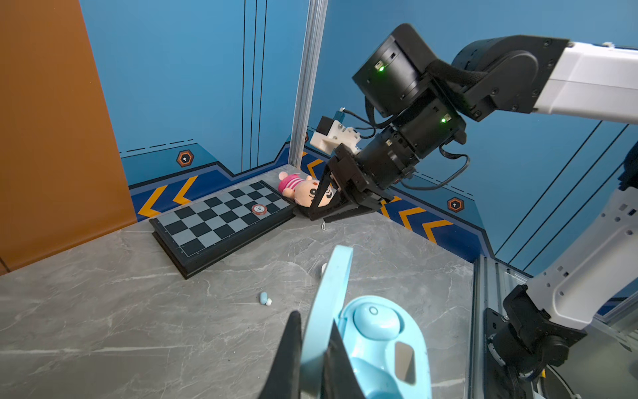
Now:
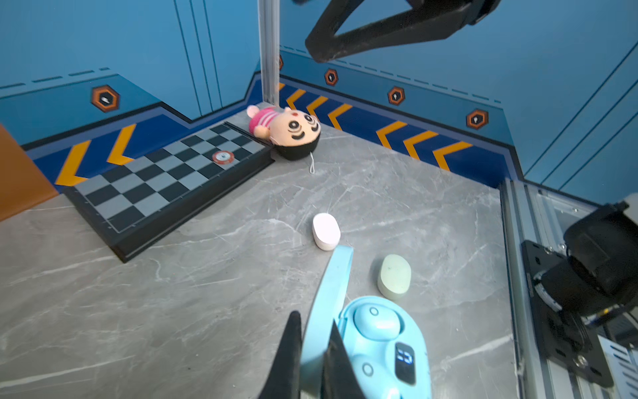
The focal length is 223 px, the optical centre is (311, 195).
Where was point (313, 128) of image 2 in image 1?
[328, 195]
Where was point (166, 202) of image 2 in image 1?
[219, 239]
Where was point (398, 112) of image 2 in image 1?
[395, 189]
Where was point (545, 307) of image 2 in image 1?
[494, 361]
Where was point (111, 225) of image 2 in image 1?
[182, 250]
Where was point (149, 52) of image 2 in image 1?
[219, 129]
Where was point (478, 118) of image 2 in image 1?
[456, 204]
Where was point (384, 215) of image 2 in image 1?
[376, 271]
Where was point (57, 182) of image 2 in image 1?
[139, 212]
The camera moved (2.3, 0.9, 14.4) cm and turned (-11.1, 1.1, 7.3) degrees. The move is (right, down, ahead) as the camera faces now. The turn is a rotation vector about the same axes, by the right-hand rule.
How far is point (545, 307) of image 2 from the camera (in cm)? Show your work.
In image 1: (494, 361)
Lens distortion: small, but non-square pixels can throw off triangulation
Depth by eye ~ 32.0 cm
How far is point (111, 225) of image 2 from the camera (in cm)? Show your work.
In image 1: (182, 250)
Lens distortion: small
Without the rotation = (182, 250) rotated by (11.1, -1.1, -7.3) degrees = (186, 222)
Shift in x = 186 - 111 = 75 px
Pixels from centre = 186 - 311 = -125 px
Depth = (focal length * move right - pixels from centre * move ahead) / shift = (223 * 2.3 - (-125) * 14.4) / 75 = (512.9 - (-1800)) / 75 = 2312.9 / 75 = 30.8 cm
